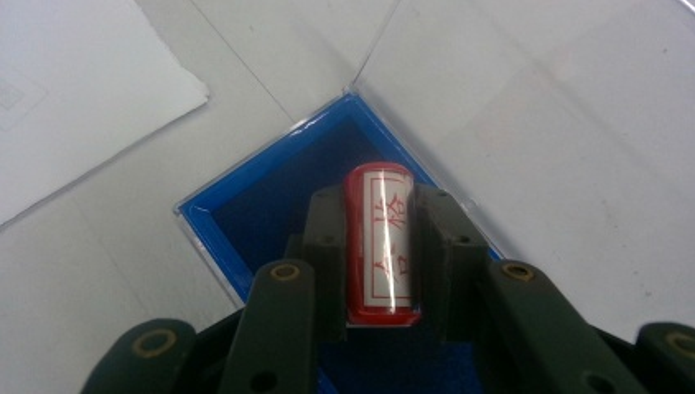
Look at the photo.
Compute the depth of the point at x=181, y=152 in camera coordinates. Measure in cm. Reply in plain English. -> Its depth is about 15.2 cm.
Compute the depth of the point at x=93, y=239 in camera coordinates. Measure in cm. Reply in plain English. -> Its depth is about 13.9 cm.
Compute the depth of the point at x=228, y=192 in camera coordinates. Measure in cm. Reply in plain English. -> Its depth is about 13.2 cm.
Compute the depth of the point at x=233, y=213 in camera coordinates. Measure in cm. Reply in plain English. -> Its depth is about 13.1 cm.
